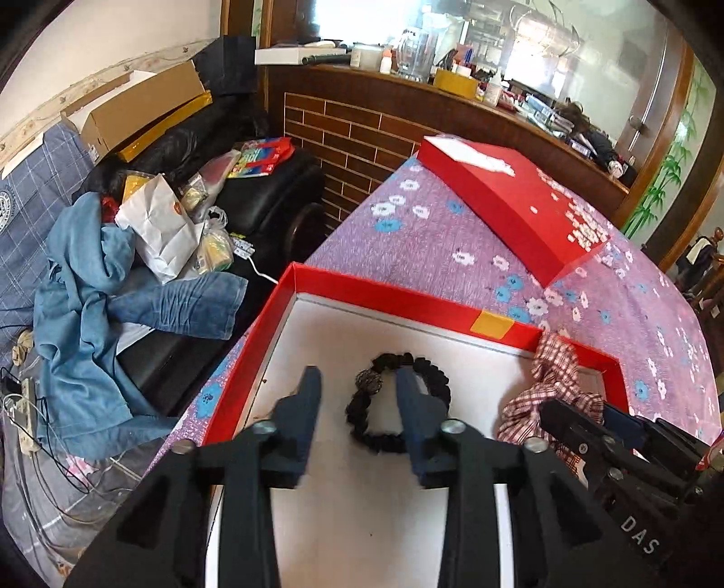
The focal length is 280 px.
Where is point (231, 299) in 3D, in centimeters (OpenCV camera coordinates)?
(-29.8, -0.6, 59.5)

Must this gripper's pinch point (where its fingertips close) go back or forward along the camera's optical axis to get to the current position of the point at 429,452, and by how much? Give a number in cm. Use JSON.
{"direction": "back", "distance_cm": 6.1}

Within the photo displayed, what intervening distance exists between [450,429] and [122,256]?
0.606 metres

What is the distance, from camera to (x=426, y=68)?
489mm

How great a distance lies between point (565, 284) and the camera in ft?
0.792

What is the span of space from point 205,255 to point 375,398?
0.621m

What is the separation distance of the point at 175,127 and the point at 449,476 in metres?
0.854

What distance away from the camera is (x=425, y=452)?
70 mm

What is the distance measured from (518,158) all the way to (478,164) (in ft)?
0.510

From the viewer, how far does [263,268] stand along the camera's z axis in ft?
2.280

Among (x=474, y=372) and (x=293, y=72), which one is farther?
(x=293, y=72)

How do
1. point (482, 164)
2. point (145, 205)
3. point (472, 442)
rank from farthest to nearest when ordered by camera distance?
point (145, 205), point (482, 164), point (472, 442)

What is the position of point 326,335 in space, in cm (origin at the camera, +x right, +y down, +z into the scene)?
(-1.9, 1.9, 15.7)

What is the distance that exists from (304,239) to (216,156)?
383mm

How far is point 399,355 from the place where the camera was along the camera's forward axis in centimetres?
15.0

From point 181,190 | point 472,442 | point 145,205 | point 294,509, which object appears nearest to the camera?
point 472,442

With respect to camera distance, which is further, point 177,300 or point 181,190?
point 181,190

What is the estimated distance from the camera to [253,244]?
27.00 inches

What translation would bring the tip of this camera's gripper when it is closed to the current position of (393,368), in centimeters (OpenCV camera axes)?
(1.9, 0.1, 1.6)

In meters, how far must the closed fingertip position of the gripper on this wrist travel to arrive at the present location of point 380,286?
0.051

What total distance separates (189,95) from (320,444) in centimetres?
85.5

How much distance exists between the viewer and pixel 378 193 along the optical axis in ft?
0.912

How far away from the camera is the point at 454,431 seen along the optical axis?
0.244ft

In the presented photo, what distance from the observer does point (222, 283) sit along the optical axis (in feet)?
1.904

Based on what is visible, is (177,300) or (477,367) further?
(177,300)

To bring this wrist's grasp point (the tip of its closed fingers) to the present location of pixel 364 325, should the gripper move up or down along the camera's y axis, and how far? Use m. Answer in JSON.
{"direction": "up", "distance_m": 0.021}

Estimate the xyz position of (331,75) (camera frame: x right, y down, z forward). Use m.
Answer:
(-0.081, -0.648, 0.595)
